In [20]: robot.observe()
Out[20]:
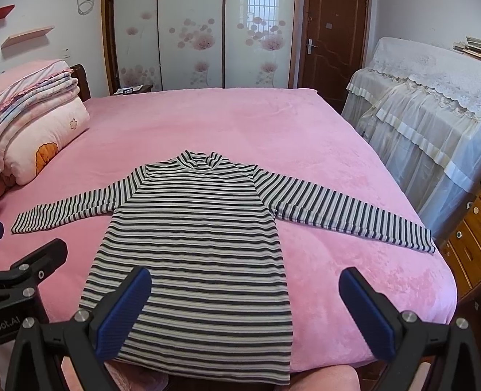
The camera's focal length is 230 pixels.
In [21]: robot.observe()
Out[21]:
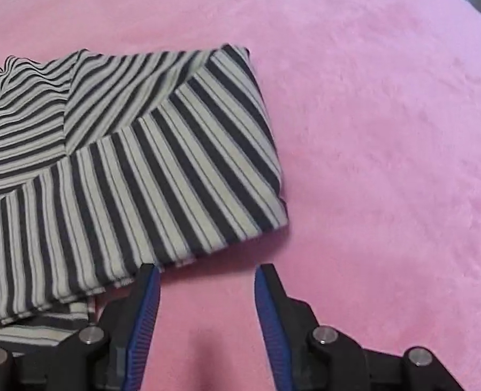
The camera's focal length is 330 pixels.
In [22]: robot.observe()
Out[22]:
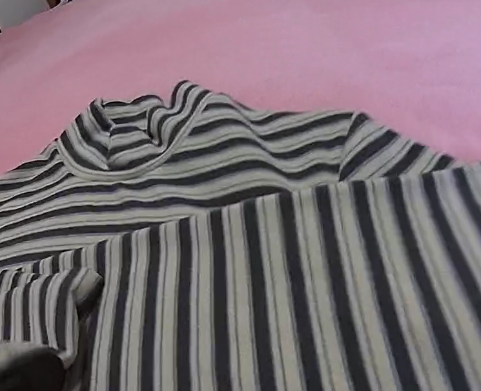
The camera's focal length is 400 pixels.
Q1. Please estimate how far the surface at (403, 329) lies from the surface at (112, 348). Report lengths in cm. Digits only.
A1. 14.0

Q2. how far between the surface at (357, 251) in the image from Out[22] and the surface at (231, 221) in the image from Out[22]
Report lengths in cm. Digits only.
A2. 7.0

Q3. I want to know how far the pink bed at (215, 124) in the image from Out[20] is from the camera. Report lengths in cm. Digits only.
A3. 101.2

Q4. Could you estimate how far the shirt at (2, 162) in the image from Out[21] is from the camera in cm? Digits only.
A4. 25.4

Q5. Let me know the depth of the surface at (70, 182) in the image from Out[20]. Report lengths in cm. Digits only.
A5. 65.7

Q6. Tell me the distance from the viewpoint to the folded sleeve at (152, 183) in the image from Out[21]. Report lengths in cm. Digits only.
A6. 21.0

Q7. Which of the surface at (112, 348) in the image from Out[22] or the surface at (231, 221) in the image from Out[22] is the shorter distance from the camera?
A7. surface at (112, 348) in the image from Out[22]

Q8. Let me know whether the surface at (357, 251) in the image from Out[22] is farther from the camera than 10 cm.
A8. yes

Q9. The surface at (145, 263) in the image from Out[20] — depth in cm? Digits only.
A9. 42.4

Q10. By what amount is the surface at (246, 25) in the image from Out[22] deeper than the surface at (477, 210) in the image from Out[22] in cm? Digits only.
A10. 29.1

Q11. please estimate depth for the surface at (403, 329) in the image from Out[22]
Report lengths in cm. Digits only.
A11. 14.3

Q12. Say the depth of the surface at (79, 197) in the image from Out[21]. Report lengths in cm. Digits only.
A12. 21.3

